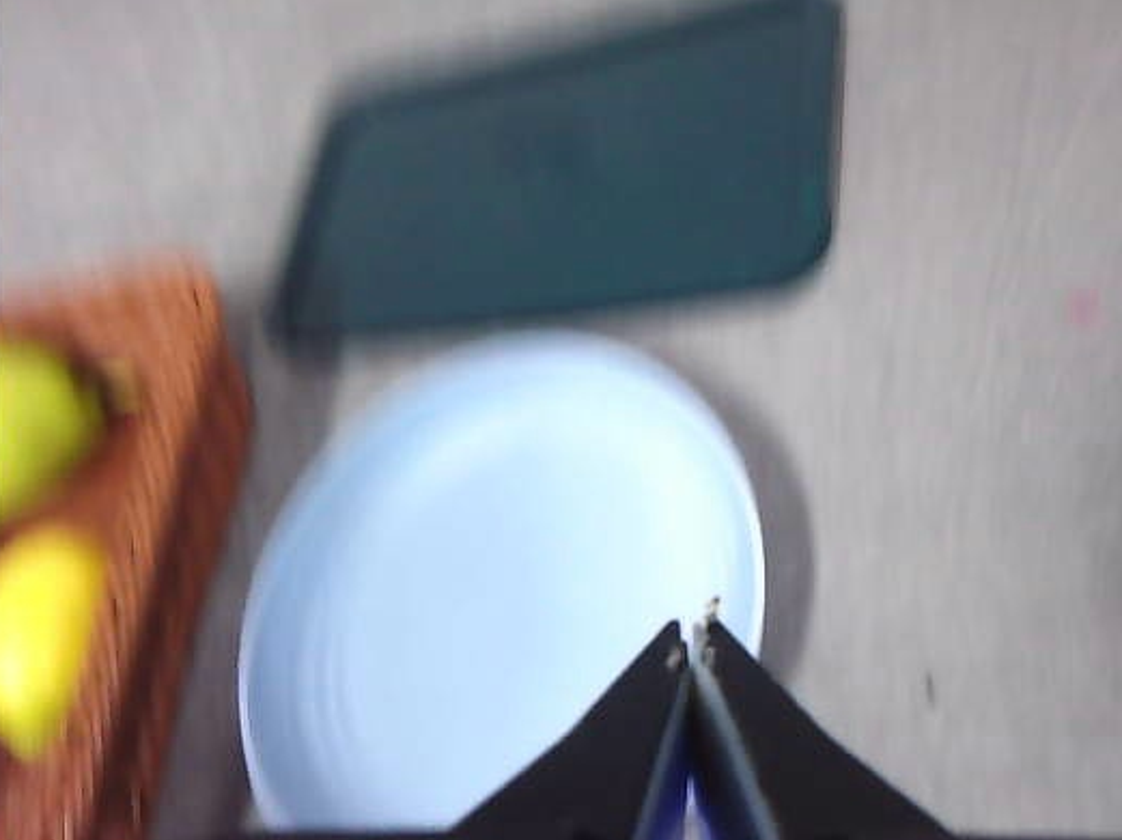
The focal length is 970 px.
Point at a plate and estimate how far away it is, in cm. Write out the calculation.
Location: (507, 569)
Opposite edges: (239, 706), (727, 434)
Apparent span = √((727 - 239)² + (706 - 434)²) = 559 px
Physical span ≈ 19.6 cm
Distance = focal length × physical span / apparent span = 970 × 19.6 / 559 = 34.0 cm
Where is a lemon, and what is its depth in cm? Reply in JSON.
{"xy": [41, 634], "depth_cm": 36.7}
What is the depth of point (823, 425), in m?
0.334
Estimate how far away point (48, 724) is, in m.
0.366
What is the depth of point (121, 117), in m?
0.580
